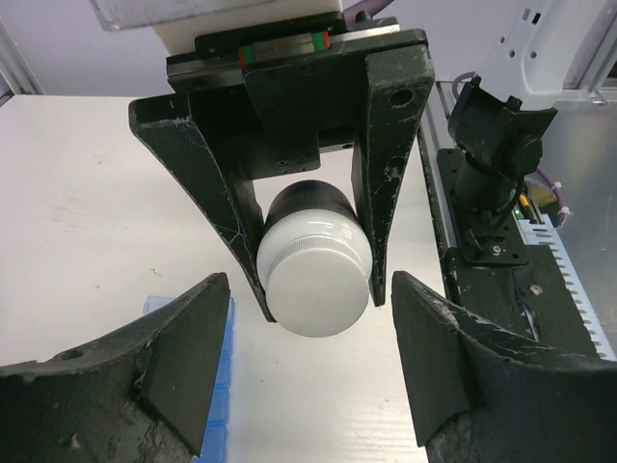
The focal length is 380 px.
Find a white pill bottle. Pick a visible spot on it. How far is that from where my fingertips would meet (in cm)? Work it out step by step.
Where the fingertips would meet: pixel (308, 279), depth ≈ 14.9 cm
White pill bottle: pixel (313, 256), depth ≈ 13.3 cm
Forward = object depth - fingertip depth = 13.3 - 14.9 = -1.6 cm
Right of the fingertips ≈ 0.2 cm
Down from the fingertips ≈ -1.0 cm
Straight-line distance = sqrt(forward^2 + right^2 + down^2) = sqrt((-1.6)^2 + 0.2^2 + (-1.0)^2) = 1.9 cm
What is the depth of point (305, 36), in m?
0.119
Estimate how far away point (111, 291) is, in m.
0.388
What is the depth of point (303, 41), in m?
0.119
